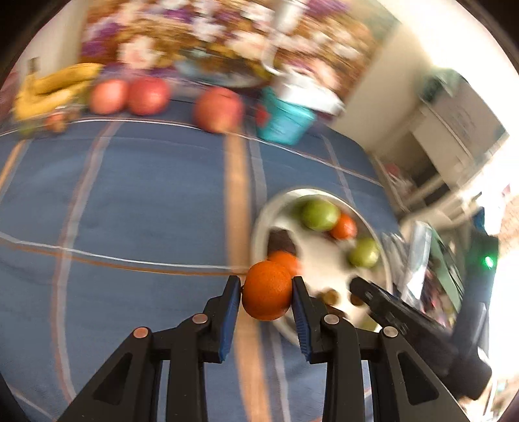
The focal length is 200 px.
Can you tell me which is farther away, the teal box @ (x=282, y=122) or the small orange @ (x=267, y=287)?

The teal box

Before the grasp: does the small orange @ (x=267, y=287) fit within a 0.56 inches grip aperture? (Y/N)

N

What's the 3D distance the small orange @ (x=267, y=287) to the teal box @ (x=282, y=122)?

Approximately 11.4 inches

